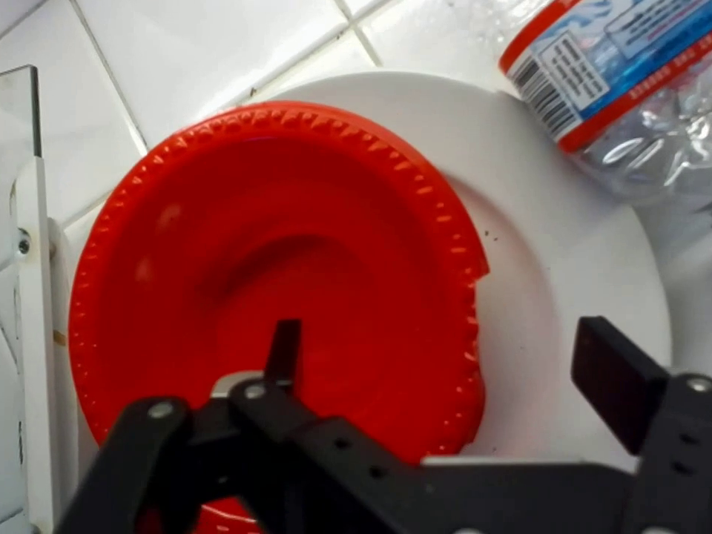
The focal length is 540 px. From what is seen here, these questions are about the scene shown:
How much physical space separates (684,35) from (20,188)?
0.816 ft

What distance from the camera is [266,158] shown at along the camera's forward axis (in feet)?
0.628

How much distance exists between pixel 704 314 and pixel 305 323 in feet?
0.482

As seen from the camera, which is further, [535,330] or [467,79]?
[467,79]

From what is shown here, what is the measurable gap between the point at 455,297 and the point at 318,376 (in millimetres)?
72

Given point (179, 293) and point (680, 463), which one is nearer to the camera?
point (680, 463)

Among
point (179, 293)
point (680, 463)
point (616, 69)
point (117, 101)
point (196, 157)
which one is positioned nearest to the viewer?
point (680, 463)

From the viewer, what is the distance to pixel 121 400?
0.195 meters

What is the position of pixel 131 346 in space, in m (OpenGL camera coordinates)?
(-0.085, -0.030, -0.203)

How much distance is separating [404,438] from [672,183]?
0.403 feet

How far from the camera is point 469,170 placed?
0.209 metres

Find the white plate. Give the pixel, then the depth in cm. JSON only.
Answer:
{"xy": [592, 253], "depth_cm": 19.7}

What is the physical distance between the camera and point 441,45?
231 mm

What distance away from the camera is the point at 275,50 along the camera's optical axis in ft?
0.816

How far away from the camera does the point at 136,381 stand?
20.3 cm

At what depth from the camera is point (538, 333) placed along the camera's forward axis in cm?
20.4

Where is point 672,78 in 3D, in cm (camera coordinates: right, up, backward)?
(9.2, 5.5, -16.2)

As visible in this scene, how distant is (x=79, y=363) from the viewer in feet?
0.630
